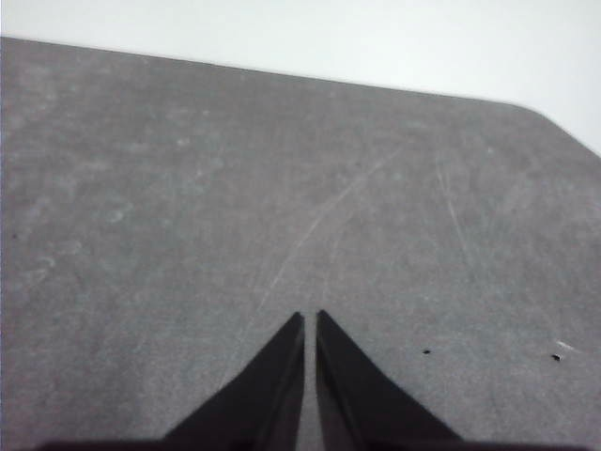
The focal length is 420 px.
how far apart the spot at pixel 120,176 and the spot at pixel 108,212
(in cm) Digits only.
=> 5.4
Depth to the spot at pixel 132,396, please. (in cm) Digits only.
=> 21.1
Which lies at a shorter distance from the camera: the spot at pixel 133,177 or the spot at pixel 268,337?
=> spot at pixel 268,337
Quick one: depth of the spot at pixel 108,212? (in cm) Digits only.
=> 32.3
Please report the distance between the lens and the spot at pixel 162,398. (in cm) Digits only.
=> 21.3
